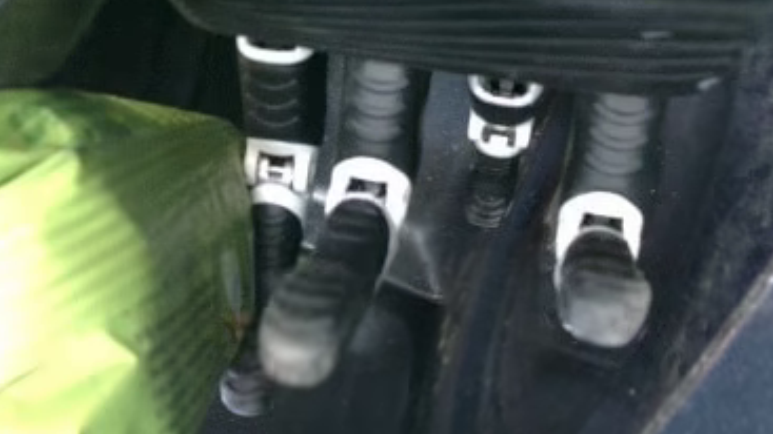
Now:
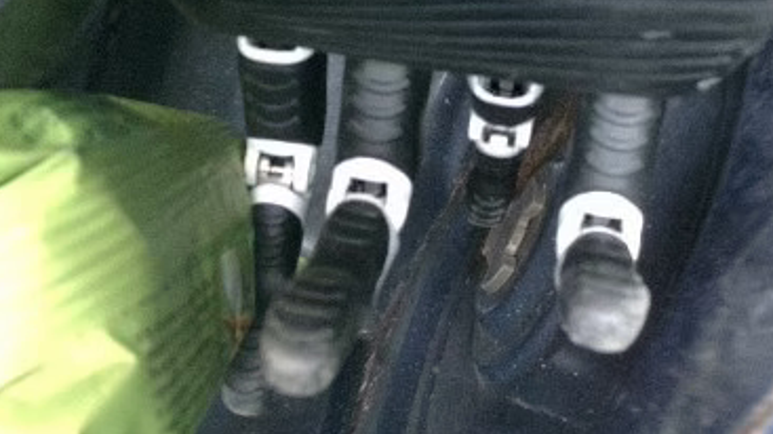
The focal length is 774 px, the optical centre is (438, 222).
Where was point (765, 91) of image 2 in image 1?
[749, 94]
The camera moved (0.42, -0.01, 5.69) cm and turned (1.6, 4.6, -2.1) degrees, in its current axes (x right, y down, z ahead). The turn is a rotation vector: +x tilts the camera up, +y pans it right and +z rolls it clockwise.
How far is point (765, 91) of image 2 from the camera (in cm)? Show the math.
Same point in image 1: (749, 94)
Lens distortion: too large to triangulate
Estimated depth ≈ 13.3 cm
